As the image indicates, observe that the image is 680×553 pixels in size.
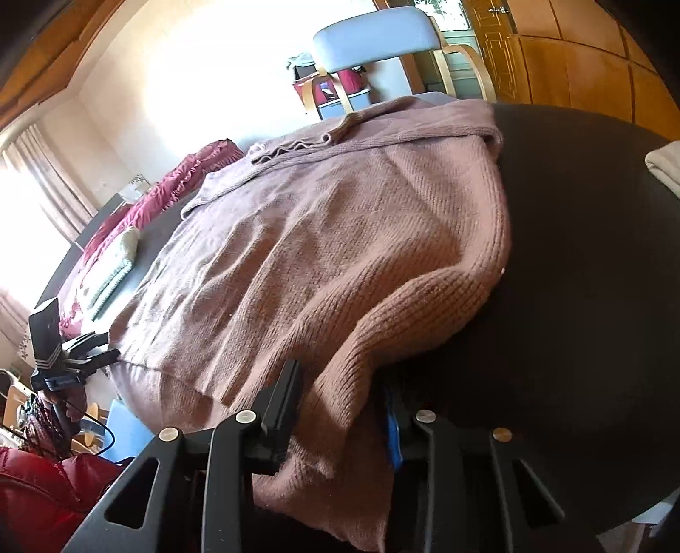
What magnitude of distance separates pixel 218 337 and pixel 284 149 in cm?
29.7

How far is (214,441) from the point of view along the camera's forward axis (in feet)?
0.207

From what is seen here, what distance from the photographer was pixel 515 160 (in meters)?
0.202

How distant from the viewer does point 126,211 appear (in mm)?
2144

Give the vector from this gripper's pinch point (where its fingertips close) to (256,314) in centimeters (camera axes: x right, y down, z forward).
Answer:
(-5.4, -2.5, 4.3)

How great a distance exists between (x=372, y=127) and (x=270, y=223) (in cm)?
20.3

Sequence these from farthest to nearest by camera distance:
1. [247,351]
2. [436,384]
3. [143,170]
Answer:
[143,170], [247,351], [436,384]

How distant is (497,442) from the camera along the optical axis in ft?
0.198

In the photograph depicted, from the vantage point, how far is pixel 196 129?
7.297 feet

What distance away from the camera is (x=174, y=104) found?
192.9 centimetres

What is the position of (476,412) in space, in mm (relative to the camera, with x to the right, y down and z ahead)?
(70, 57, 107)

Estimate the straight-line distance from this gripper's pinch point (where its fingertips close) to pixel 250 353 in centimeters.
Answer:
6.2

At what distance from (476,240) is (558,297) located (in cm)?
6.6

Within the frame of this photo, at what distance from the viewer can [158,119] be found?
204.0cm

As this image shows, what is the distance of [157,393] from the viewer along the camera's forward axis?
17.6 centimetres

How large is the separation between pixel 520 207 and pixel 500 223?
0.075m

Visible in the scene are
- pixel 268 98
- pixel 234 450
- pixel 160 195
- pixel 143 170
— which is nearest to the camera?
pixel 234 450

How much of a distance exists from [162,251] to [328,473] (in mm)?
484

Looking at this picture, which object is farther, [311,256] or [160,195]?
[160,195]

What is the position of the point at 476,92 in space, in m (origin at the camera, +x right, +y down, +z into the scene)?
(1.498, -2.186, 1.841)

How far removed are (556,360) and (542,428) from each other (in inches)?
1.47

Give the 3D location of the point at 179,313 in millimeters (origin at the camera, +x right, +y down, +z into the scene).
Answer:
(-153, 16, 226)

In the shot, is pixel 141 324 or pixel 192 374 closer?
pixel 192 374

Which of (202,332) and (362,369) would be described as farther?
(202,332)

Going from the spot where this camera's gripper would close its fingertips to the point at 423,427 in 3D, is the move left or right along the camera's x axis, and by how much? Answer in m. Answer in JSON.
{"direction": "right", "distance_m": 0.026}

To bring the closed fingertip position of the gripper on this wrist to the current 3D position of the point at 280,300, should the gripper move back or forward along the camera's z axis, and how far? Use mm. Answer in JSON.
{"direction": "forward", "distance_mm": 45}

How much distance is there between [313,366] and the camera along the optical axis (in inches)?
4.71
